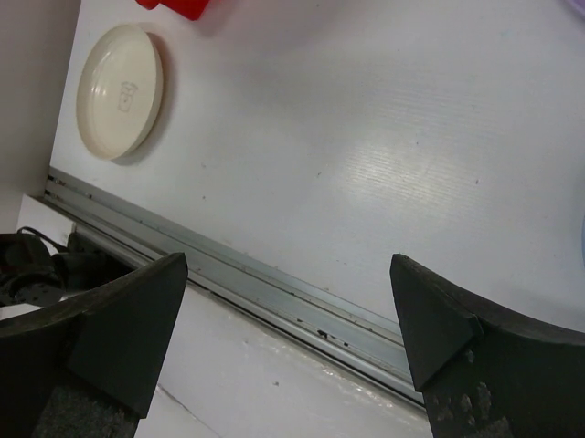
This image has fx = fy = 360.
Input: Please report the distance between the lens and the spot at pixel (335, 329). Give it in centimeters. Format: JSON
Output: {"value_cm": 35.2}
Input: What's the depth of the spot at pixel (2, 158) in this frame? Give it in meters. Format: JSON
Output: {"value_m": 0.640}
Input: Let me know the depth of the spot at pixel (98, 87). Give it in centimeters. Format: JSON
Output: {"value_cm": 57.2}
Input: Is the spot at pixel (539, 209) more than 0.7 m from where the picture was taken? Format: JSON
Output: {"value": false}
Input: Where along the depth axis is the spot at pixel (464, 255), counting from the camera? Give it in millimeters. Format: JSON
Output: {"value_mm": 289}
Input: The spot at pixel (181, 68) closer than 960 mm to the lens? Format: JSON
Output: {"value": true}
